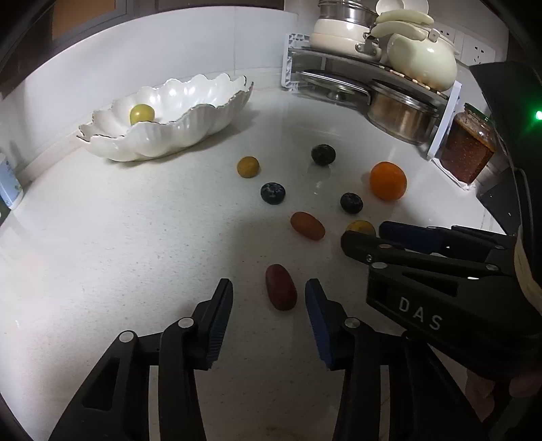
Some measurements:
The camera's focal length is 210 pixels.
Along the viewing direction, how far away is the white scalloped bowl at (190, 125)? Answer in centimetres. Roughly 19.2 centimetres from the viewpoint.
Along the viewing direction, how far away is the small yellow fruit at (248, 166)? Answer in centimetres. Roughly 20.2 centimetres from the viewpoint.
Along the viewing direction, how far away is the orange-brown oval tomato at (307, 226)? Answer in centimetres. Roughly 16.2 centimetres from the viewpoint.
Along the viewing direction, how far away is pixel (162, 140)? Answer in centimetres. Roughly 19.2 centimetres from the viewpoint.
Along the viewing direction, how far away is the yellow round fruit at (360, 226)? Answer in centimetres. Roughly 15.2 centimetres from the viewpoint.
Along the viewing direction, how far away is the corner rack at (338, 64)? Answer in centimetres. Roughly 46.4 centimetres from the viewpoint.
